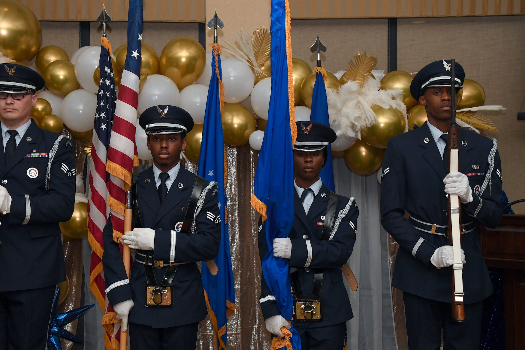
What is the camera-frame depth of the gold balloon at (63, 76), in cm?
369.9
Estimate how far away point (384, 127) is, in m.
3.547
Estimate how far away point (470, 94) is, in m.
3.693
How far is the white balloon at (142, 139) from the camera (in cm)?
350.8
